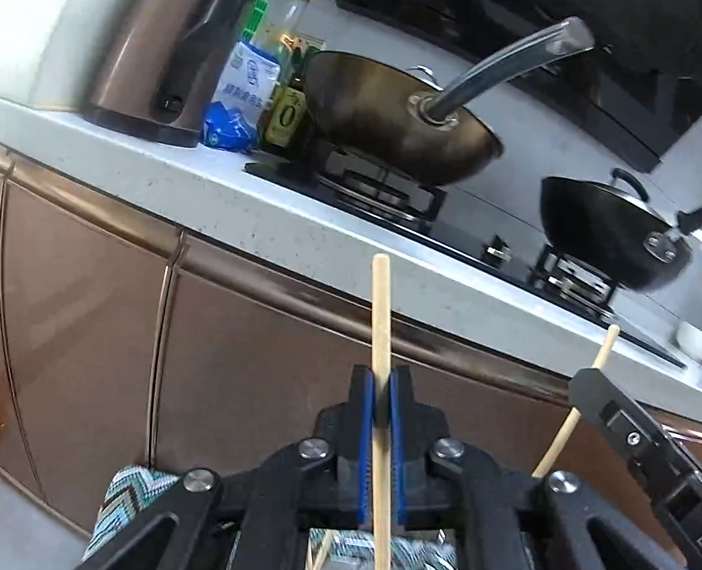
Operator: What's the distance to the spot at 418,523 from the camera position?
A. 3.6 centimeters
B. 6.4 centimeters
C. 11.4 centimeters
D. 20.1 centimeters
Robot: B.
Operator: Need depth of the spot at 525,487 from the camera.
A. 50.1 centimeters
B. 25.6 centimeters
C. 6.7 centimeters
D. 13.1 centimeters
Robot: C.
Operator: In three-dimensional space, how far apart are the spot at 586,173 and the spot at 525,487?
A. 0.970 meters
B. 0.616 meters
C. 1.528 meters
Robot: A.
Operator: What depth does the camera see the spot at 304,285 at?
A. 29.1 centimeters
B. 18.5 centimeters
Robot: A.
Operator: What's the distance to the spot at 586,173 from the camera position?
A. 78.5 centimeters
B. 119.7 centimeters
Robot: A.
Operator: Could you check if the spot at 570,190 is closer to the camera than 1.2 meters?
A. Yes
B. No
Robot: A.
